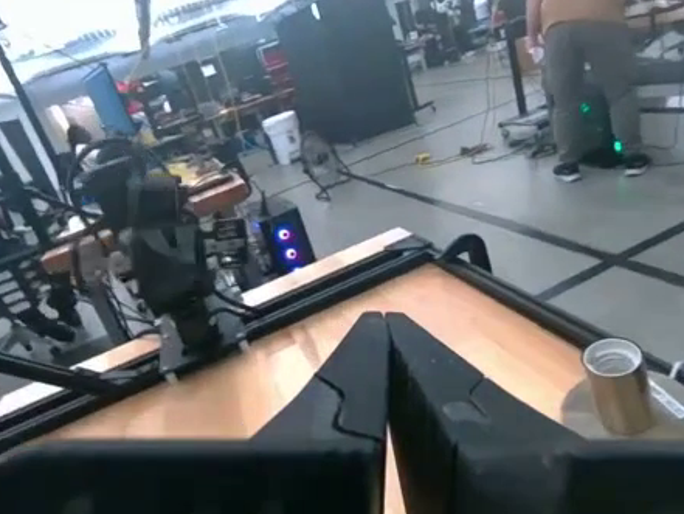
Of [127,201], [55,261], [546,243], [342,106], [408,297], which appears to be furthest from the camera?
[342,106]

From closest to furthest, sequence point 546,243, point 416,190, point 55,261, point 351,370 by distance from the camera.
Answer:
point 351,370
point 55,261
point 546,243
point 416,190

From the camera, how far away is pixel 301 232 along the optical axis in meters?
2.78

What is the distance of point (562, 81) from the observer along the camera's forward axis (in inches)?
116.63

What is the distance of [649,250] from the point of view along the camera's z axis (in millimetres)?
2125

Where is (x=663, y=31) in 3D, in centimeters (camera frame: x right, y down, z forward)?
(173.3, -121.4, 266.9)

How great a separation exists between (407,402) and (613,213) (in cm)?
281.6

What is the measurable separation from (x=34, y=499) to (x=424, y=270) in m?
0.76

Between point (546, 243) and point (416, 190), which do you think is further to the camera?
point (416, 190)

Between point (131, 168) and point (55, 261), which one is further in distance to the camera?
point (55, 261)

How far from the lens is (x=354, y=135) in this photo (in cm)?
491.3

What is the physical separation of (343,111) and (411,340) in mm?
4939

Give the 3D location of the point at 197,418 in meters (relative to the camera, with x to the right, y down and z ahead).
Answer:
(-0.175, 0.196, 0.607)

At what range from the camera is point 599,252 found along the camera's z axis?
2241mm

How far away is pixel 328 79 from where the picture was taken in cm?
468.5

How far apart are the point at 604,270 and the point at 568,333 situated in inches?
70.33

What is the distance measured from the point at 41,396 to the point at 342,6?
4507 millimetres

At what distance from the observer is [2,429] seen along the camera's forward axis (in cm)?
70.0

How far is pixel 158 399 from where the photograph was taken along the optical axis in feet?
2.21

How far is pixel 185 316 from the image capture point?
713 millimetres

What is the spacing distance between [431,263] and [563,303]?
4.593ft

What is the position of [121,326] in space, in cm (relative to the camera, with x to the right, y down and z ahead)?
(-86.2, 27.3, 195.5)

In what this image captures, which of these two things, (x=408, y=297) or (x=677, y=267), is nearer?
(x=408, y=297)
